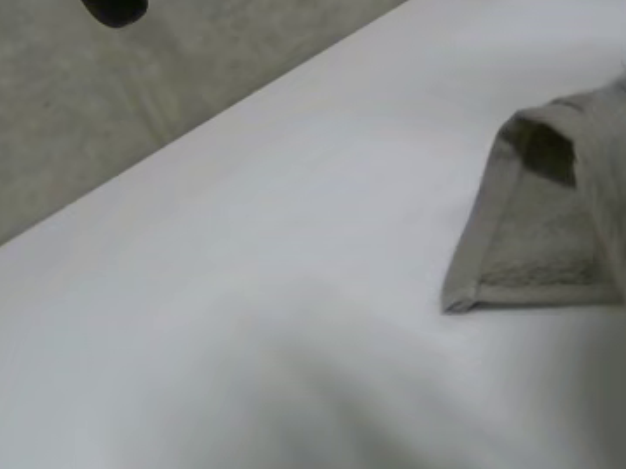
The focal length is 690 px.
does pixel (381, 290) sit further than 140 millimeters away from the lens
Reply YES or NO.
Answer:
YES.
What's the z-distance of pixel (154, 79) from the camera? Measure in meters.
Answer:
Roughly 0.645 meters from the viewpoint.
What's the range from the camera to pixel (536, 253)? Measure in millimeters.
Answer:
275 millimeters.
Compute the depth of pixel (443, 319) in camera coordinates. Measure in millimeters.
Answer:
Around 275 millimeters.
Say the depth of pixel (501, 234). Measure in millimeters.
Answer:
294 millimeters or so.
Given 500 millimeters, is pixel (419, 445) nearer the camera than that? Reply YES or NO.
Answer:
YES.
